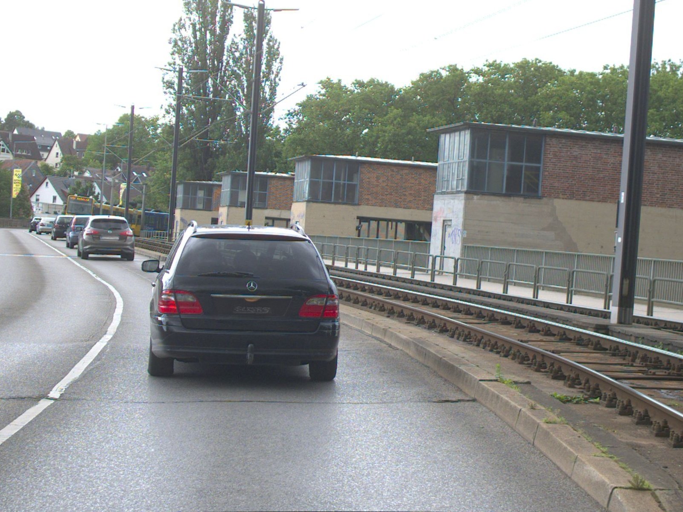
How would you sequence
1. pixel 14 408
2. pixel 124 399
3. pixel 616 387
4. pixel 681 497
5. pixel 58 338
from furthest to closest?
pixel 58 338 → pixel 616 387 → pixel 124 399 → pixel 14 408 → pixel 681 497

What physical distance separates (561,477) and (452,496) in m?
1.08

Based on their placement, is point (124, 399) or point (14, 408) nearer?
point (14, 408)

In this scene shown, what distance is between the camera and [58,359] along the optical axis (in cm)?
1467

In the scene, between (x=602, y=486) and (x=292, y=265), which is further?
(x=292, y=265)

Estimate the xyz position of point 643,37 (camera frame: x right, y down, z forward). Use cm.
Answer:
(437, -313, 2119)

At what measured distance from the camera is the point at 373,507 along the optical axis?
26.3 ft

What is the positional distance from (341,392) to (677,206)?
42.9 metres

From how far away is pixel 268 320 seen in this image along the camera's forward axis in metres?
12.5

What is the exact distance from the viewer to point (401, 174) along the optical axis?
261 ft

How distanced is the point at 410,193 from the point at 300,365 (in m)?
67.3

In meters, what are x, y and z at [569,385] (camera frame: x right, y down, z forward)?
(2.18, 1.23, 14.01)

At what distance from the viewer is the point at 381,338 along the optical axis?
1855cm

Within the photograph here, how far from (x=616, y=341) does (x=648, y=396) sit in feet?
21.1

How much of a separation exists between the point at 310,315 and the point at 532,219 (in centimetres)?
4079

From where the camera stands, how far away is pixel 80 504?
777 cm

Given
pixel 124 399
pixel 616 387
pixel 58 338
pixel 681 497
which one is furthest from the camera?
pixel 58 338

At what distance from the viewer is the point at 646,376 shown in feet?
49.2

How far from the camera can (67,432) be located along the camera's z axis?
10.1 meters

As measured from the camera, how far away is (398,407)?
39.8ft

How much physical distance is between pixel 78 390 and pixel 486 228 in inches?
1598

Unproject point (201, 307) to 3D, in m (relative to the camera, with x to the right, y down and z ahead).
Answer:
(-1.19, 0.44, 12.42)

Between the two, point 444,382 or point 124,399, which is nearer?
point 124,399
